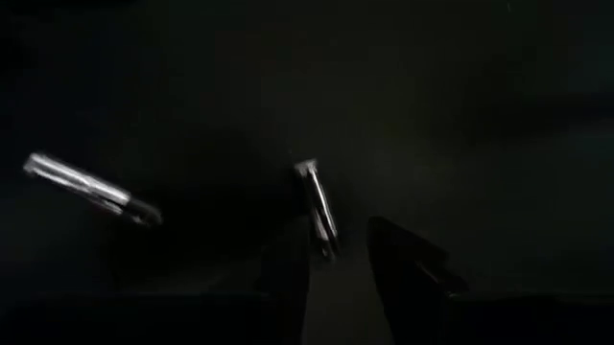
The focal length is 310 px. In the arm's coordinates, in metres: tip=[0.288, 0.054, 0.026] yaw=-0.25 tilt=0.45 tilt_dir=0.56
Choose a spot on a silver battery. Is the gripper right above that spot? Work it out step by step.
Silver battery: pixel (317, 207)
Going straight down, the gripper lands at: (317, 219)
Gap right in the picture ≈ 0.000 m
Gap up in the picture ≈ 0.005 m
Picture right, in the arm's axes = (cos(yaw), sin(yaw)) = (cos(-0.25), sin(-0.25)) = (0.969, -0.247)
Picture up, in the arm's axes = (-sin(yaw), cos(yaw)) = (0.247, 0.969)
Move = gap right × picture right + gap up × picture up = 0.000 × (0.969, -0.247) + 0.005 × (0.247, 0.969) = (0.001, 0.005) m
Target = tip + move = (0.288, 0.054) + (0.001, 0.005) = (0.289, 0.059) m
Distance to move = √(0.001² + 0.005²) = 0.005 m
Lined up (within 0.02 m)? 0.005 < 0.02, so yes
